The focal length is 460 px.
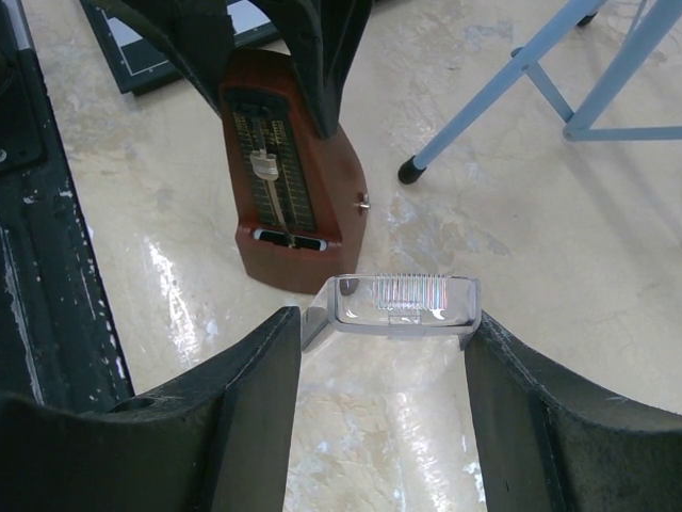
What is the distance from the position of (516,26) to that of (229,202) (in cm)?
35.4

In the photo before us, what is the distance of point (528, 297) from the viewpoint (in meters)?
0.39

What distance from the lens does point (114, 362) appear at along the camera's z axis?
0.39 m

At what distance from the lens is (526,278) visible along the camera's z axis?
399 mm

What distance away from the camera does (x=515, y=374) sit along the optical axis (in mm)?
89

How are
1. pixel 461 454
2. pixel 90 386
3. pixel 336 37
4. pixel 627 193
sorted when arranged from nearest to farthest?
1. pixel 336 37
2. pixel 461 454
3. pixel 90 386
4. pixel 627 193

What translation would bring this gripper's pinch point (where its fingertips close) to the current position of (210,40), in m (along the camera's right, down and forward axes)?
(-0.083, -0.144, 0.109)

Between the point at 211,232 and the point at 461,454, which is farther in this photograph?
the point at 211,232

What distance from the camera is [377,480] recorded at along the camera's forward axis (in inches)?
14.05

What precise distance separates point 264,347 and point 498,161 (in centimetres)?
38.4

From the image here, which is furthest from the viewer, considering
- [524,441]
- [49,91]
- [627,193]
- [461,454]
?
[49,91]

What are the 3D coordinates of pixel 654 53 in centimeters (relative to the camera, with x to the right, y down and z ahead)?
(33.8, -21.8, 46.4)

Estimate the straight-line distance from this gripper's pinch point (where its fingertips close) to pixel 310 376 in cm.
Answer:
2.6

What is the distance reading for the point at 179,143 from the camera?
17.93 inches

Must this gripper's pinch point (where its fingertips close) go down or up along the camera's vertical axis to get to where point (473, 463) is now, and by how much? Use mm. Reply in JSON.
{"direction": "down", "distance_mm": 136}

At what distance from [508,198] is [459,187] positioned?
47mm

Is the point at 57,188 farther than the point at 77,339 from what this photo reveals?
Yes

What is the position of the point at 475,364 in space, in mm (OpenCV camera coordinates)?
(38, 31, 128)

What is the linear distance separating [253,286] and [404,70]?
0.26 m

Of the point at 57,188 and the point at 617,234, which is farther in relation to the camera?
the point at 57,188

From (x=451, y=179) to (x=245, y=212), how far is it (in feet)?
0.65

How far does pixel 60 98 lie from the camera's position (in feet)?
1.56

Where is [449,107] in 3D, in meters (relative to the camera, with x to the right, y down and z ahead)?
(0.109, -0.148, 0.455)

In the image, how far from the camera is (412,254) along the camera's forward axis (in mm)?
411

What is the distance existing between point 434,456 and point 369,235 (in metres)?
0.19

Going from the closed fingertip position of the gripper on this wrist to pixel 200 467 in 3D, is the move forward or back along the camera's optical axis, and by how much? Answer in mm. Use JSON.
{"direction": "back", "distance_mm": 80}

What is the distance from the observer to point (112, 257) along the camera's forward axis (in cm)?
42.3
